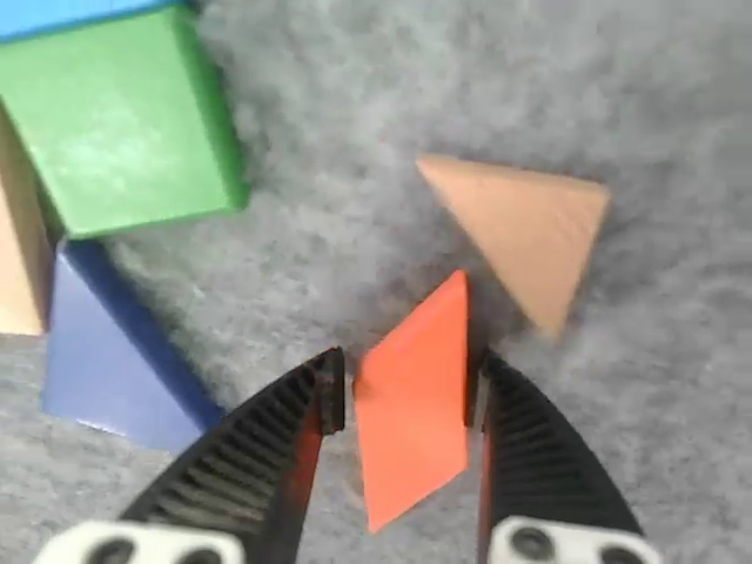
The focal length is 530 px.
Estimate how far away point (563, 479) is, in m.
0.09
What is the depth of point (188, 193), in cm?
9.6
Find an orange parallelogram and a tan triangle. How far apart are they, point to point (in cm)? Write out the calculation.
Orange parallelogram: at (414, 405), depth ≈ 11.2 cm
Tan triangle: at (523, 229), depth ≈ 9.8 cm
Difference in the image plane ≈ 4.1 cm
Depth difference = 11.2 − 9.8 = 1.4 cm
Total distance = √(difference in the image plane² + depth difference²) = √(4.1² + 1.4²) = 4.3 cm
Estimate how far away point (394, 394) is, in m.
0.11
